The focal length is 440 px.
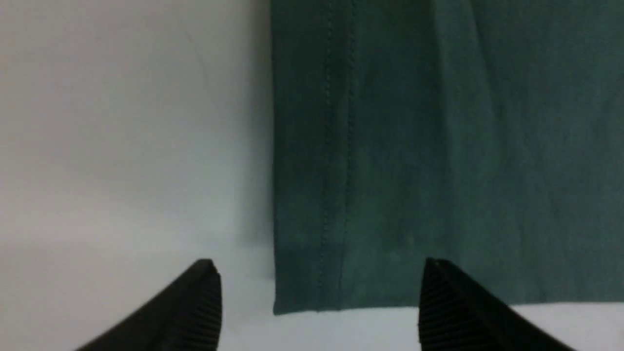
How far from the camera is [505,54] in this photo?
120 millimetres

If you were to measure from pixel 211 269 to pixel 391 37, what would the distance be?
3.03 inches

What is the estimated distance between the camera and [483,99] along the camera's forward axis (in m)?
0.12

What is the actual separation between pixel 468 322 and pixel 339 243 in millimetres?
50

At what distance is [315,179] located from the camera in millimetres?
129

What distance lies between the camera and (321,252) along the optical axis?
0.438 ft

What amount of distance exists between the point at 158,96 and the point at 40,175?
0.141 ft

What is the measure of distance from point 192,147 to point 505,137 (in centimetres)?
8.9

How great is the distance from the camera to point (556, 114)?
0.12 metres

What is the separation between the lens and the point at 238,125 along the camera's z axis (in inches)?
4.93

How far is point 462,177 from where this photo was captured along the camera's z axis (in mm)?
127

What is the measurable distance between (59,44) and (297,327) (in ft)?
0.36

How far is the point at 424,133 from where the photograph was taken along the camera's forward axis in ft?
0.41

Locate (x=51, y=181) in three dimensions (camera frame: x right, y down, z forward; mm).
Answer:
(-77, 0, 130)

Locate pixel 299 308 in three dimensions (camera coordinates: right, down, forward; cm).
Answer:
(-0.5, 4.1, 14.0)

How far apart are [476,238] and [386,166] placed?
0.04 m

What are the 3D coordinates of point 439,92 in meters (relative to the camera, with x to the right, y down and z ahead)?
(0.035, -0.025, 0.123)

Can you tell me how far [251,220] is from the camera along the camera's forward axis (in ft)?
0.44
